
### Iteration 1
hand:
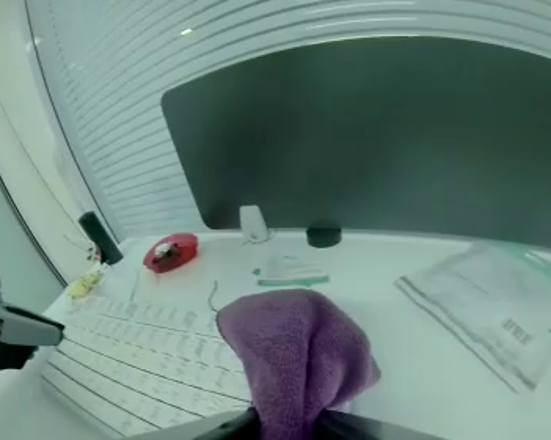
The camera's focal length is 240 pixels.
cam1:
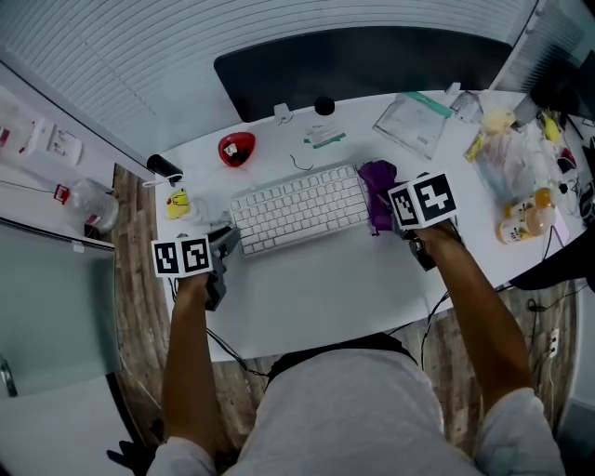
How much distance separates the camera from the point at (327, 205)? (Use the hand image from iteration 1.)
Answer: Approximately 13 inches.
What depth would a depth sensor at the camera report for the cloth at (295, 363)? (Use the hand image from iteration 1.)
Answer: 3 inches from the camera.

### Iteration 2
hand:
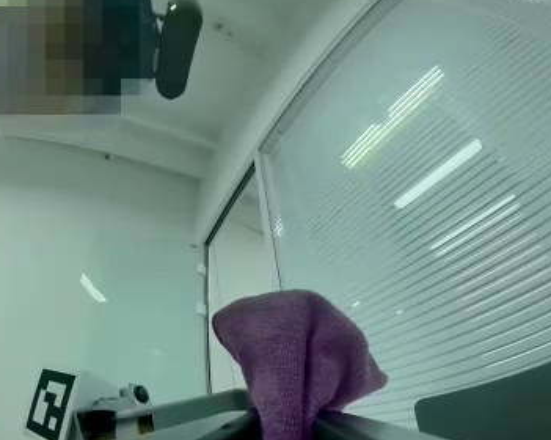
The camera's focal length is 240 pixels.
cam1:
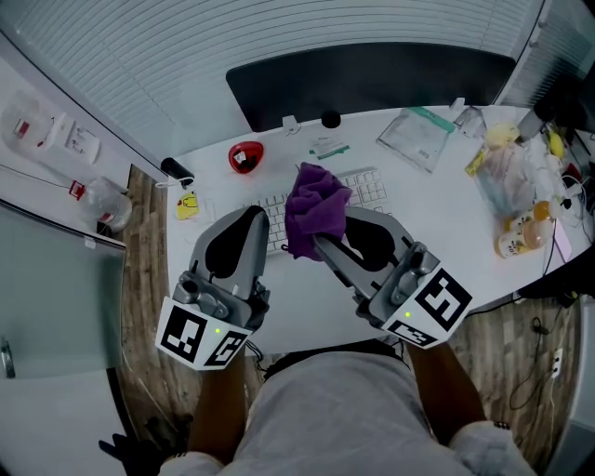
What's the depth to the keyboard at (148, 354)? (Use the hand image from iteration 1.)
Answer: Looks like 7 inches.
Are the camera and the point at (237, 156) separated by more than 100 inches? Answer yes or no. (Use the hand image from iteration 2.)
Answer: no
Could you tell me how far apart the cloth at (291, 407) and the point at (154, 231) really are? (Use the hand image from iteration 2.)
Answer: Around 87 inches, point to point.
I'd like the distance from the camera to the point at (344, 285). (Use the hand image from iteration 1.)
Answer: 10 inches, roughly.
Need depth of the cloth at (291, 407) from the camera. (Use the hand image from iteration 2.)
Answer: It's roughly 3 inches from the lens.
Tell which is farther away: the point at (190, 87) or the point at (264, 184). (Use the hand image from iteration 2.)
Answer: The point at (190, 87) is farther.
